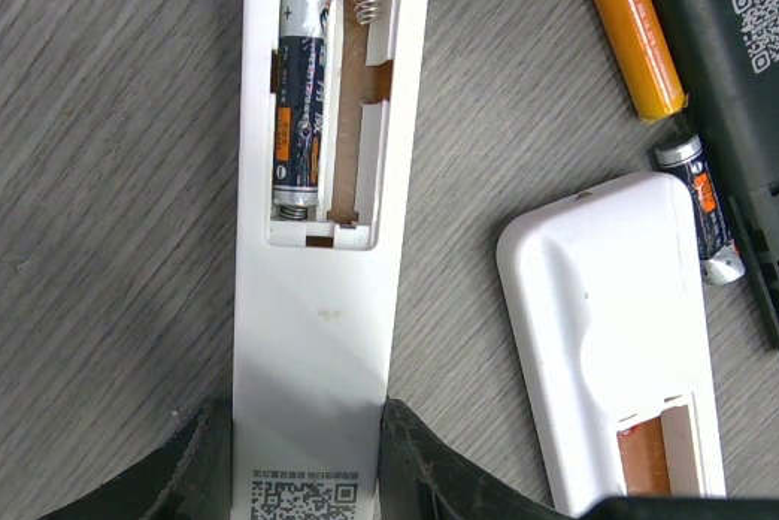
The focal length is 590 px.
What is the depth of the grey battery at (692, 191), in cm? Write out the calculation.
Actual size ≈ 4.2 cm
Edge pixels: (673, 136), (724, 283)
Size in the image = √((724 − 673)² + (283 − 136)²) = 156 px
Distance = focal length × actual size ÷ size in the image = 590 × 4.2 ÷ 156 = 15.9 cm
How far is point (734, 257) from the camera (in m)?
0.156
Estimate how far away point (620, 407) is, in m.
0.149
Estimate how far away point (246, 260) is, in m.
0.121
